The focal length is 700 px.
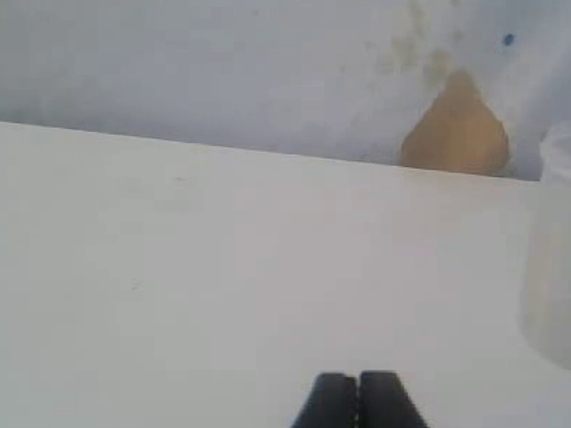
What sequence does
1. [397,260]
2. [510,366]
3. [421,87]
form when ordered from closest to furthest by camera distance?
[510,366]
[397,260]
[421,87]

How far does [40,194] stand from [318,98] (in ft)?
0.92

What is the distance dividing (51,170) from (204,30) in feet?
0.67

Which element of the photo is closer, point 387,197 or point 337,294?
point 337,294

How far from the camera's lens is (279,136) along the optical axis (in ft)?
2.46

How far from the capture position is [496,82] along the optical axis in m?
0.67

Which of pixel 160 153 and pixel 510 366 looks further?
pixel 160 153

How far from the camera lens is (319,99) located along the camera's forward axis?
721mm

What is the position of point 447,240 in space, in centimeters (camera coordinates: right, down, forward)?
(13.7, 2.2, 58.1)

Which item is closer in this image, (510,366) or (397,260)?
(510,366)

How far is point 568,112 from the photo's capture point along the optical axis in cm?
66.5

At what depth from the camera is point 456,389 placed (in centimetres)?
41.4

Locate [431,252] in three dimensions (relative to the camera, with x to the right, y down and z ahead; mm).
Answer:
(119, 32, 561)

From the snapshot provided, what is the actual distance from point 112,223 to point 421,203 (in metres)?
0.28

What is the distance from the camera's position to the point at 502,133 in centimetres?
69.0

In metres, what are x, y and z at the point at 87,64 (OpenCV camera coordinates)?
(-0.209, -0.158, 0.767)

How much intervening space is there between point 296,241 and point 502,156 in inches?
10.22

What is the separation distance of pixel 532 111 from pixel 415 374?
0.36 metres

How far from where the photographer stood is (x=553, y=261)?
41.4cm

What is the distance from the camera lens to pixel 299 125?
0.74 meters

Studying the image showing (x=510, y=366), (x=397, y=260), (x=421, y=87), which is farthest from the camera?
(x=421, y=87)

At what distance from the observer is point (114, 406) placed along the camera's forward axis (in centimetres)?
40.3

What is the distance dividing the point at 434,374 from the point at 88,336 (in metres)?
0.22
